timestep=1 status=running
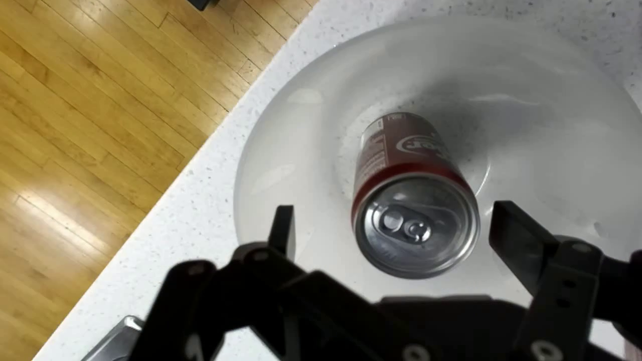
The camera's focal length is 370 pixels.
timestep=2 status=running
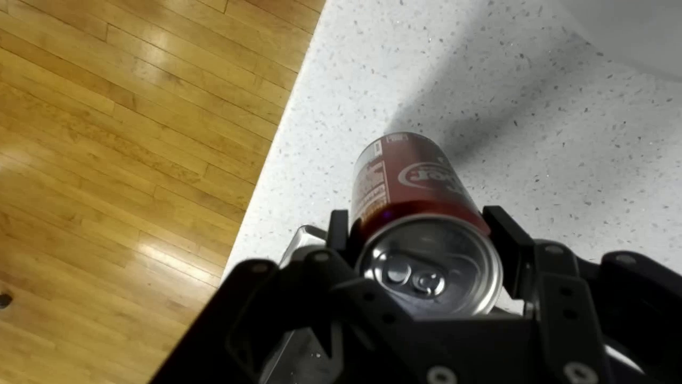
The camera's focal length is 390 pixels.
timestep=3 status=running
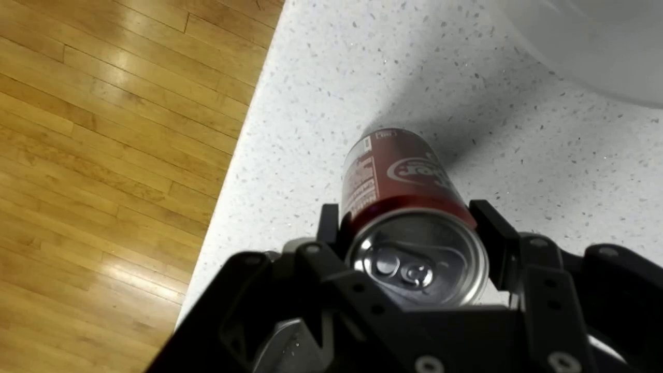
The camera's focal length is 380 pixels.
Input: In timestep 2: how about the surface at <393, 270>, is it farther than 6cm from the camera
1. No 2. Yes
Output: 2. Yes
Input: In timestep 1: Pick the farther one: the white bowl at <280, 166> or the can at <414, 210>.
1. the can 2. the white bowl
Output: 2. the white bowl
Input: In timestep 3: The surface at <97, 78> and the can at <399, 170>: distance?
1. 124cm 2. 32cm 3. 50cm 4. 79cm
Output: 1. 124cm
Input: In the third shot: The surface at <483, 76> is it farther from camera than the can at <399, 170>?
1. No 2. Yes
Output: 2. Yes
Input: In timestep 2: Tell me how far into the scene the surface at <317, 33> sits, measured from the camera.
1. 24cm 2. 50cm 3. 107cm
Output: 1. 24cm
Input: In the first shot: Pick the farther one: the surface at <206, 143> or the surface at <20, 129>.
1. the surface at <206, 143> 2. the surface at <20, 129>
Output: 2. the surface at <20, 129>
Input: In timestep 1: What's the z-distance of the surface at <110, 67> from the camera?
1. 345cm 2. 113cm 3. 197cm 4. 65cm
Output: 2. 113cm
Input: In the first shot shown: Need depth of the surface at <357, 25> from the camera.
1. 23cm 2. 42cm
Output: 1. 23cm
